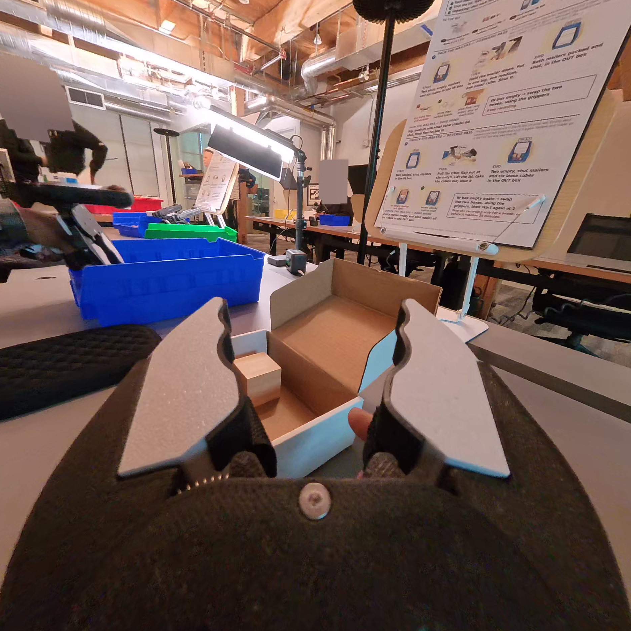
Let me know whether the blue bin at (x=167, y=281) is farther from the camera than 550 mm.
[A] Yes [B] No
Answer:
B
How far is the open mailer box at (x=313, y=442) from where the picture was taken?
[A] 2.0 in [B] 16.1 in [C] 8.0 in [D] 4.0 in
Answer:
C
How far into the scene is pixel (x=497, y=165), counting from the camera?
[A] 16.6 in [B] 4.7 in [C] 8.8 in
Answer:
A
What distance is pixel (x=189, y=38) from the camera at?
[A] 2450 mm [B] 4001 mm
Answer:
B
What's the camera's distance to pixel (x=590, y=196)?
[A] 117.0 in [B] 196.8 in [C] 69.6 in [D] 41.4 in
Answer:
B
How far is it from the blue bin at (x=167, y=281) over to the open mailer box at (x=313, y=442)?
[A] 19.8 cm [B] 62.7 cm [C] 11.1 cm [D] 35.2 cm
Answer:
D
